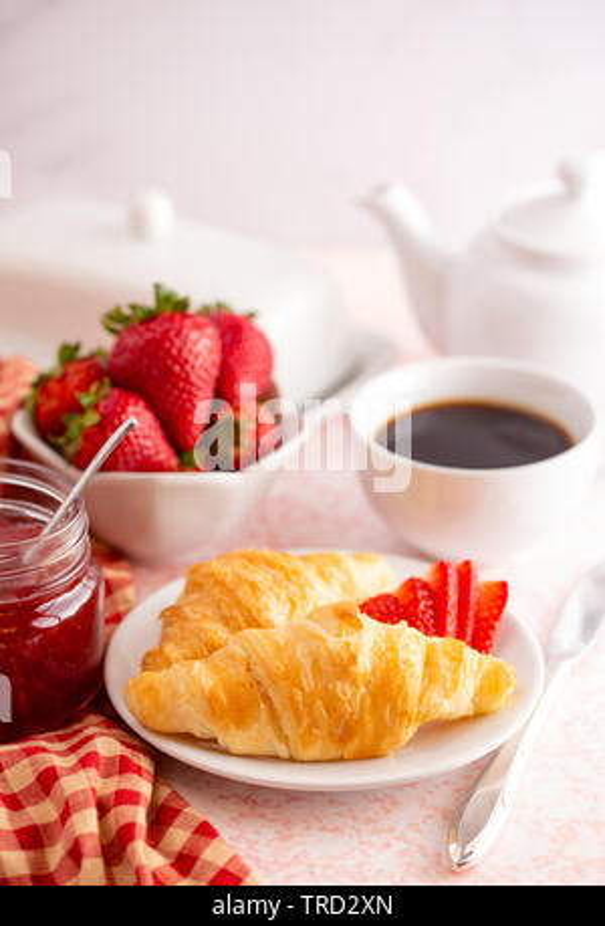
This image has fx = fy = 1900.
1. Estimate the camera's range to the white bowl of strawberries.
A: 37.6 cm B: 75.5 cm C: 151.8 cm D: 305.1 cm
B
2. Estimate the camera's range to the croissant at (321, 688).
A: 29.9 cm B: 63.1 cm
B
3. Estimate the camera's range to point (603, 670).
A: 17.4 cm B: 35.3 cm C: 71.5 cm
C
4. Estimate the camera's range to the red strawberry at (168, 362).
A: 150.0 cm B: 37.2 cm C: 74.7 cm
C
5. Estimate the camera's range to the white plate.
A: 128.0 cm B: 63.0 cm C: 260.0 cm D: 528.0 cm
B
6. Estimate the camera's range to the silver spoon at (89, 473).
A: 122.5 cm B: 67.2 cm
B
7. Determine whether the white ceramic container at (166, 501) is positioned at a distance of less than 200 cm from the camera.
A: No B: Yes
B
